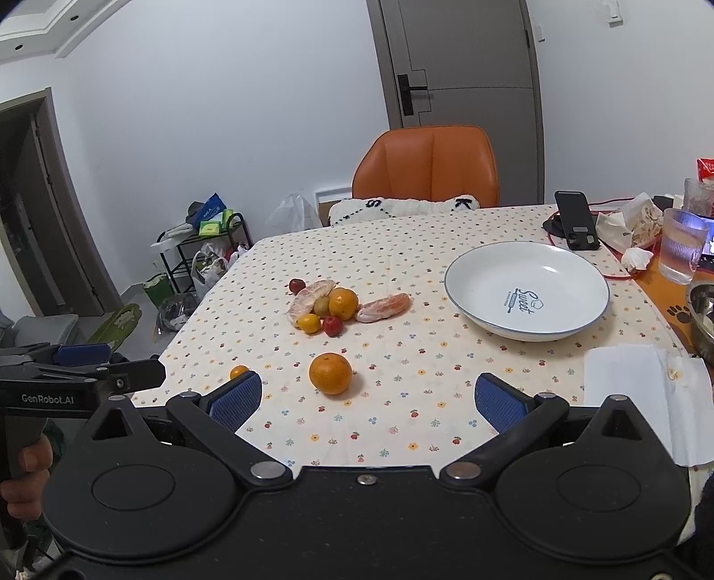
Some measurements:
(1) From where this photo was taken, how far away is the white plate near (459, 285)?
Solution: 40.4 cm
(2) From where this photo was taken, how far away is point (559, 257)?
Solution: 40.2 cm
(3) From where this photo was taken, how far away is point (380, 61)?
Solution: 145.4 cm
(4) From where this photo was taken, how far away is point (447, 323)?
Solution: 38.3 cm
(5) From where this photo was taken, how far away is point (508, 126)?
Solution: 157.5 cm
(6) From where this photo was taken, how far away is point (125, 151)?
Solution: 176.5 cm
